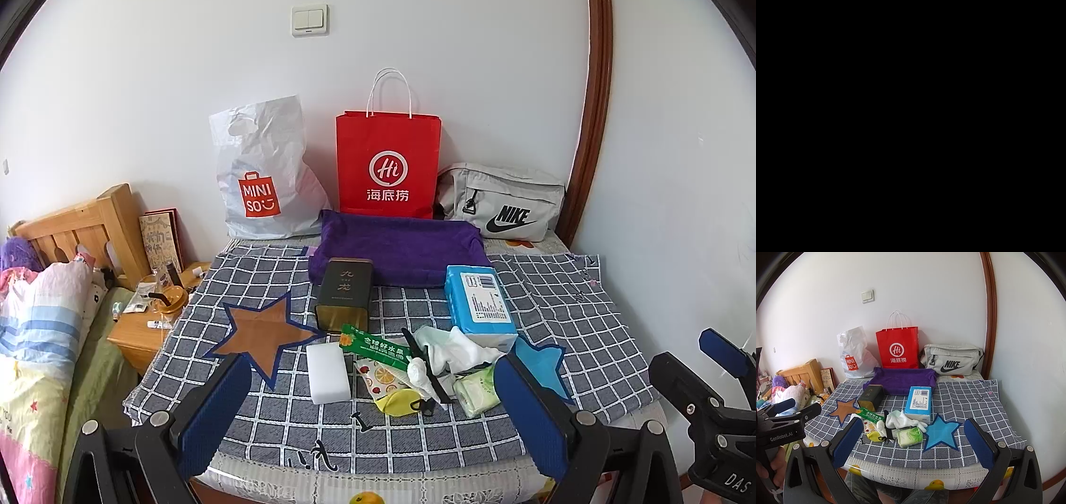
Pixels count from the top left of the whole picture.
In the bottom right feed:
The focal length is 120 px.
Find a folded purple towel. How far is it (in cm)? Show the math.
Location: (903, 379)
Edges: (867, 380), (936, 382)
Span in pixels = √((936 - 867)² + (382 - 380)²) = 69 px
Physical span ≈ 36.1 cm
Depth = focal length × physical span / span in pixels = 120 × 36.1 / 69 = 62.8 cm
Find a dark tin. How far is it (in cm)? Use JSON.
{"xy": [872, 398], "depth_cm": 46.0}
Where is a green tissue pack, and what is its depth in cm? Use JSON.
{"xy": [910, 435], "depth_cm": 35.1}
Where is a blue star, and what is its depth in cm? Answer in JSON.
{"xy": [940, 433], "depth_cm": 37.1}
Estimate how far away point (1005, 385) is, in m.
0.551
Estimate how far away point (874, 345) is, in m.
0.779
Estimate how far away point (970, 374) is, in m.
0.690
